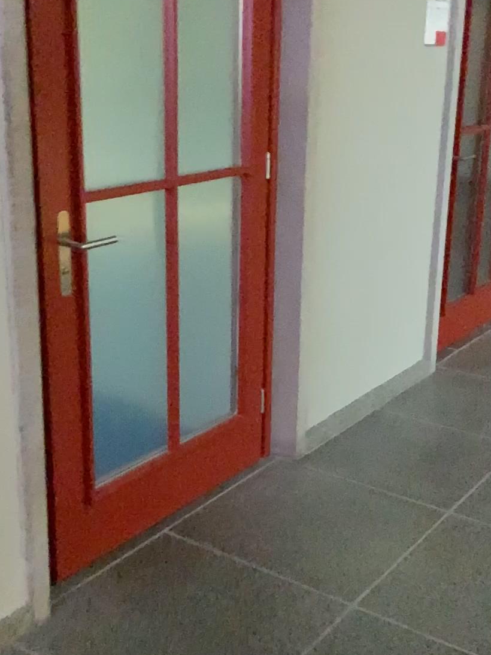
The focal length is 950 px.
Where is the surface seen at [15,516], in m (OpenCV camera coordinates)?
(-0.59, 0.49, 2.47)

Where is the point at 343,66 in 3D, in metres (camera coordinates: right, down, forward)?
(0.36, -0.94, 3.42)

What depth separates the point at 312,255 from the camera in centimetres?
348

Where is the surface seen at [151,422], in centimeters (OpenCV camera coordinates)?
(-29, 29, 294)

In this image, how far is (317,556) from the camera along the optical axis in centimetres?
291

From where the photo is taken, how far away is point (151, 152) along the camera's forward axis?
3.15m

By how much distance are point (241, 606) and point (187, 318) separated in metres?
1.23

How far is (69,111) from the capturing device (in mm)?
2428

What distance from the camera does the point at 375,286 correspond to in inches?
155

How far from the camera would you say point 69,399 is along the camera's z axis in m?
2.61

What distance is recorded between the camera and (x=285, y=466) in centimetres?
350

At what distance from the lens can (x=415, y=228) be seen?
4212 millimetres

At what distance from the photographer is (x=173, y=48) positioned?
3.17m

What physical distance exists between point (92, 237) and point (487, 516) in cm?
159
